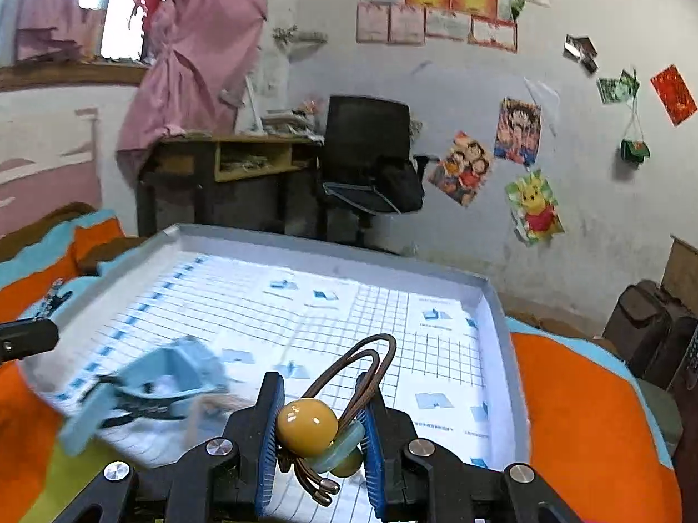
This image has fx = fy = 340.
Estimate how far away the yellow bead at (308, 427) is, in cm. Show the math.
Real span: about 1.7 cm
Opposite edges: (282, 408), (330, 443)
Span in pixels = sqrt((330 - 282)^2 + (443 - 408)^2) = 59 px
Distance = focal length * real span / span in pixels = 340 * 1.7 / 59 = 9.8 cm
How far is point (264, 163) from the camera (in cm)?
124.9
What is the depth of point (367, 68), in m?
1.615
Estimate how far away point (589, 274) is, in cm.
151.0
